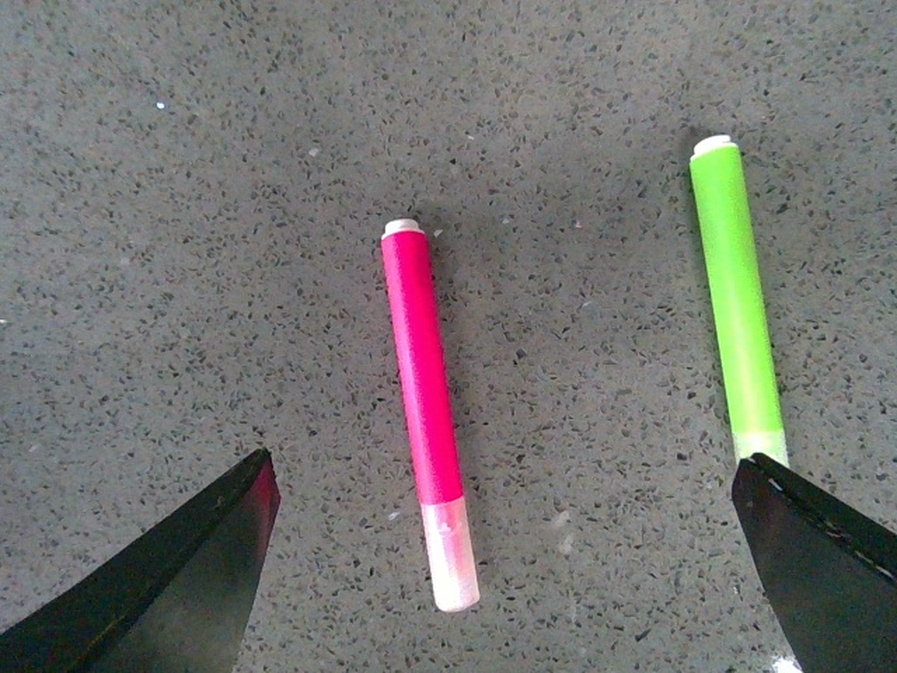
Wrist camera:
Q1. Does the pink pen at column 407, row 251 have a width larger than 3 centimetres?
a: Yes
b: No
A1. b

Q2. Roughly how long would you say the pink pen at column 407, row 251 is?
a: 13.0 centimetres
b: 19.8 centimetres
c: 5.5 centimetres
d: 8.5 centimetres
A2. a

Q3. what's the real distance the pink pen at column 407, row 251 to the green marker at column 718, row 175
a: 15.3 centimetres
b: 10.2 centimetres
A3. b

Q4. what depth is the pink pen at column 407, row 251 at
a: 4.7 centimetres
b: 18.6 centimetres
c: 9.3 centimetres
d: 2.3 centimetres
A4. b

